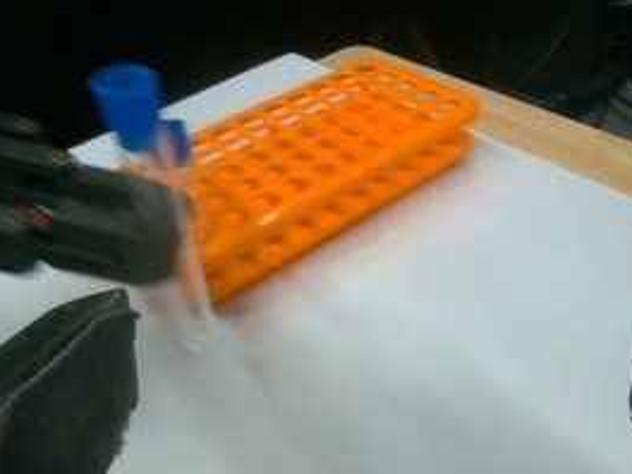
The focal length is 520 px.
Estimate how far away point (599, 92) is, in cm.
157.5
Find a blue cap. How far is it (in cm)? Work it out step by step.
Location: (123, 84)
Edge pixels: (124, 65), (124, 147)
Size in the image = 147 - 65 = 82 px
True size ~ 2.2 cm
Depth = focal length * true size / size in the image = 520 * 2.2 / 82 = 14.0 cm
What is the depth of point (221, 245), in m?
0.29
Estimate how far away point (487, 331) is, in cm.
28.8
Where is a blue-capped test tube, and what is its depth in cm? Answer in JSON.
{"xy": [152, 140], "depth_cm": 14.4}
